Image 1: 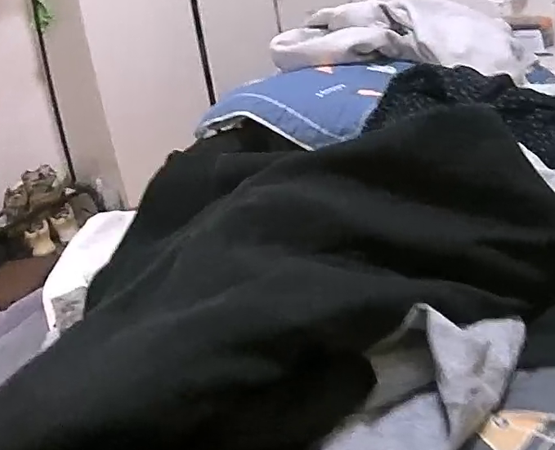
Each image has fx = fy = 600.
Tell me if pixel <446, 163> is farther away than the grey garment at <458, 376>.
Yes.
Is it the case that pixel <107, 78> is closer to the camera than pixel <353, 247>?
No.
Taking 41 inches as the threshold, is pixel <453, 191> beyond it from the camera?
No.
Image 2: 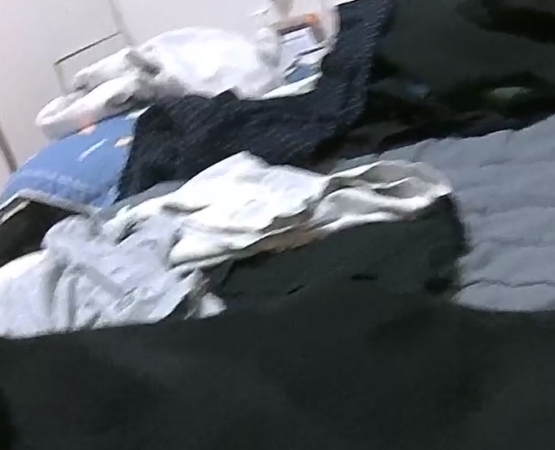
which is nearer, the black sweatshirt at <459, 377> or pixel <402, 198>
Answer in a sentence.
Pretty sure it's the black sweatshirt at <459, 377>.
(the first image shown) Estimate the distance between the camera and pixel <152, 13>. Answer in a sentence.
That's 75.3 inches.
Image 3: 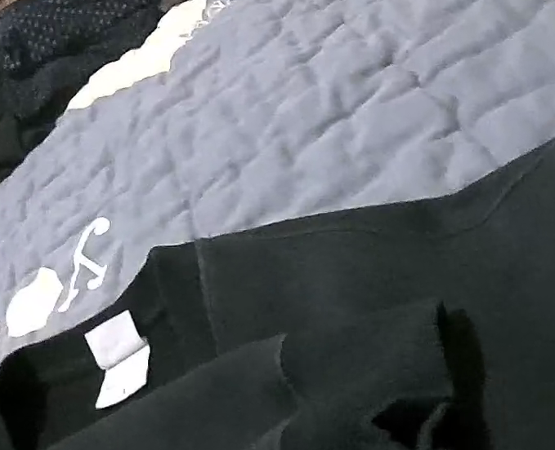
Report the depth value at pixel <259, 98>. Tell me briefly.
16.7 inches.
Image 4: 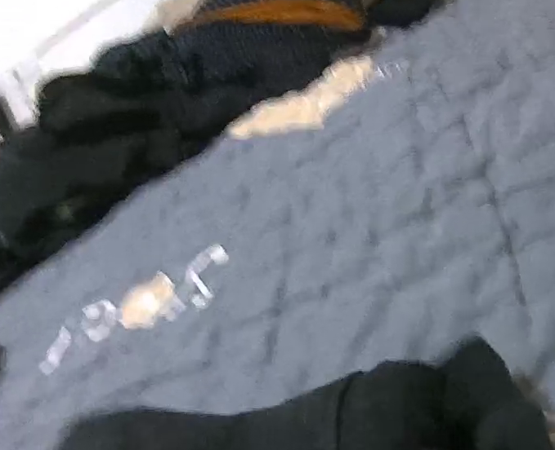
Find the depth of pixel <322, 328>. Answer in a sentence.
The camera is 13.9 inches from pixel <322, 328>.
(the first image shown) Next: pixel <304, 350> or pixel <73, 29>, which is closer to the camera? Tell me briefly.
Pixel <304, 350>, it seems.
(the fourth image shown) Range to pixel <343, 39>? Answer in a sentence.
That's 33.4 inches.
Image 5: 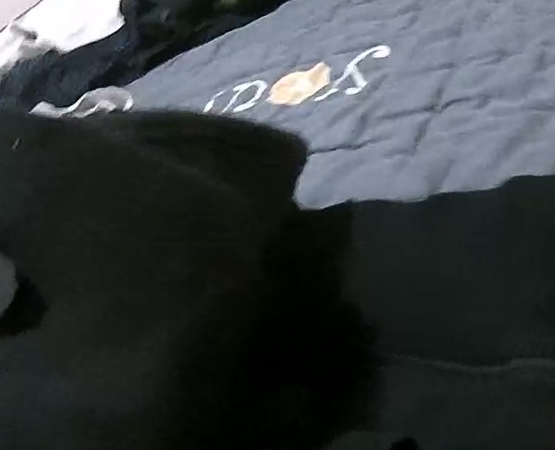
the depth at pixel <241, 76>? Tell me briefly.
24.5 inches, roughly.
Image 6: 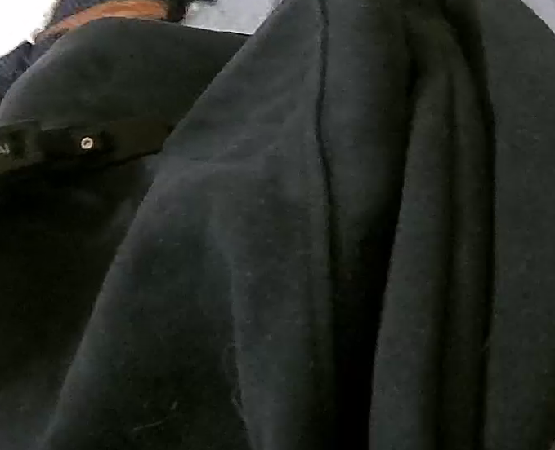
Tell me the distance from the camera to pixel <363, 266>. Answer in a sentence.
I'd say 3.9 inches.
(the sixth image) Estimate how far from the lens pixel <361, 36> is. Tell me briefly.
Estimated at 4.4 inches.
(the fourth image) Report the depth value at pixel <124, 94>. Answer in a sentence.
Pixel <124, 94> sits about 34.3 inches away.
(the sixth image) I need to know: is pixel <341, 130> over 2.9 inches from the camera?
Yes.
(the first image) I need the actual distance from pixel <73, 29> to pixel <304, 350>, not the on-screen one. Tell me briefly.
71.3 inches
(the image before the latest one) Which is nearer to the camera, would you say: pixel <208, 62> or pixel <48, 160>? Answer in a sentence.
Pixel <48, 160> is closer.
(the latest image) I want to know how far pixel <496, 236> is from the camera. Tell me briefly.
About 3.7 inches from the camera.
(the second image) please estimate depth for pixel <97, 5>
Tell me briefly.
About 92.8 inches.
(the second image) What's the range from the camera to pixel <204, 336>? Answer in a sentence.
That's 16.5 inches.
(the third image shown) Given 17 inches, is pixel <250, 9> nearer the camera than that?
No.
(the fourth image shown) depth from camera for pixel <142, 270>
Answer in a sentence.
I'd say 23.1 inches.
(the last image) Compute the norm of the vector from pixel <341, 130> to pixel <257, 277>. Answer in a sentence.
My estimate is 1.2 inches.
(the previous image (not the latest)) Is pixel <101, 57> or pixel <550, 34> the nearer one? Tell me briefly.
Pixel <550, 34>, it seems.
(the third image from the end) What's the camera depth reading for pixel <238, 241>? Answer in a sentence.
Pixel <238, 241> sits about 20.6 inches away.
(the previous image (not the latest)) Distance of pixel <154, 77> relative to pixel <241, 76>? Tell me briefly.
Just about 8.8 inches.
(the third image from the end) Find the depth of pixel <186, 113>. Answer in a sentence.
I'd say 33.8 inches.
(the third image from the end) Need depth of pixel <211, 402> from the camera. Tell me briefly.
Maybe 14.0 inches.
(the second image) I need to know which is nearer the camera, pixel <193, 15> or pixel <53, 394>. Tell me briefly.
Pixel <53, 394>.
